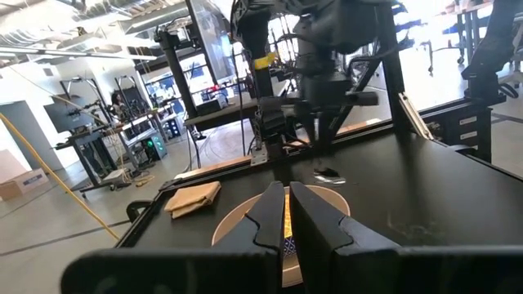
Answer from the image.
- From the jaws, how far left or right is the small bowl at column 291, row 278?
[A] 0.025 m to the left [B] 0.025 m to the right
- B
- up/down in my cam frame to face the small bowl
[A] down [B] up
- A
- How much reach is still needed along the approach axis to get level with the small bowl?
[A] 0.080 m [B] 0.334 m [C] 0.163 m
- C
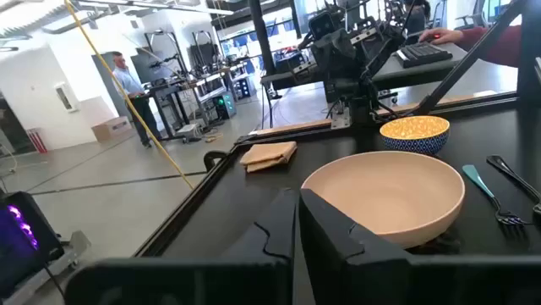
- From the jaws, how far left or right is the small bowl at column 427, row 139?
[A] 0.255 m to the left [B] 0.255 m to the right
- B
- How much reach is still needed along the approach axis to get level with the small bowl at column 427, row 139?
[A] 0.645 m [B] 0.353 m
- B
